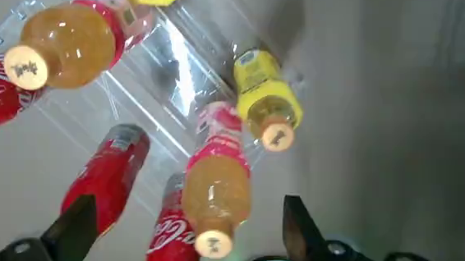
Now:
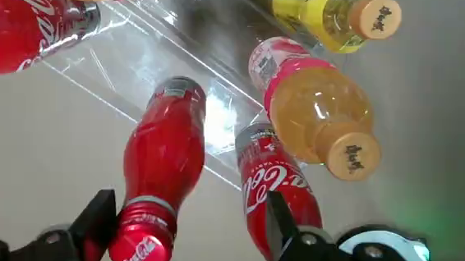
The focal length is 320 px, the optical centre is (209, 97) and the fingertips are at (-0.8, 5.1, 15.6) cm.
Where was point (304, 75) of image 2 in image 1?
[214, 161]
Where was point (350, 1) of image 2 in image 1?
[265, 113]
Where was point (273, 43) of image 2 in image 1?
[217, 108]
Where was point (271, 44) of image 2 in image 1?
[215, 110]
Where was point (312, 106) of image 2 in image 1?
[209, 190]
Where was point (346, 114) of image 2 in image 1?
[227, 207]
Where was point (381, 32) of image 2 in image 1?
[276, 147]
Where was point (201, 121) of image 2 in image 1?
[135, 172]
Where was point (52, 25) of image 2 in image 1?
[30, 95]
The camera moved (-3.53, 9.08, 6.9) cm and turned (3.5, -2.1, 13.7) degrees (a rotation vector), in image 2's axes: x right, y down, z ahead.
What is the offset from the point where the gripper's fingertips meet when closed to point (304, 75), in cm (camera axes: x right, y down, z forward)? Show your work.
In image 1: (214, 161)
Lens distortion: small
Without the rotation = (214, 161) rotated by (-3.5, 2.1, -13.7) degrees = (243, 177)
Shift in y = 177 - 75 = 102 px
Pixels from centre = 177 - 97 = 80 px
Depth = (focal length × move down - pixels from centre × move ahead) / shift = (320 × 9.08 - 80 × 6.9) / 102 = (2905.6 - 552) / 102 = 2353.6 / 102 = 23.1 cm
Right of the camera = (x - centre x) × depth / focal length = (304 - 209) × 23.1 / 320 = 6.9 cm
Down from the camera = (y - centre y) × depth / focal length = (75 - 97) × 23.1 / 320 = -1.6 cm
Offset = (right, down, depth) - fingertips = (6.9, -1.6, 23.1) - (-0.8, 5.1, 15.6) = (7.7, -6.7, 7.5) cm
Between the fingers? no
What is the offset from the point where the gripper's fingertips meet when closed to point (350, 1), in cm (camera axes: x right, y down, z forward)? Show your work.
In image 1: (265, 113)
Lens distortion: small
Without the rotation = (265, 113) rotated by (-3.5, 2.1, -13.7) degrees = (282, 117)
Shift in y = 117 - 1 = 116 px
Pixels from centre = 117 - 97 = 20 px
Depth = (focal length × move down - pixels from centre × move ahead) / shift = (320 × 9.08 - 20 × 6.9) / 116 = (2905.6 - 138) / 116 = 2767.6 / 116 = 23.9 cm
Right of the camera = (x - centre x) × depth / focal length = (350 - 209) × 23.9 / 320 = 10.5 cm
Down from the camera = (y - centre y) × depth / focal length = (1 - 97) × 23.9 / 320 = -7.2 cm
Offset = (right, down, depth) - fingertips = (10.5, -7.2, 23.9) - (-0.8, 5.1, 15.6) = (11.3, -12.3, 8.3) cm
Between the fingers? no
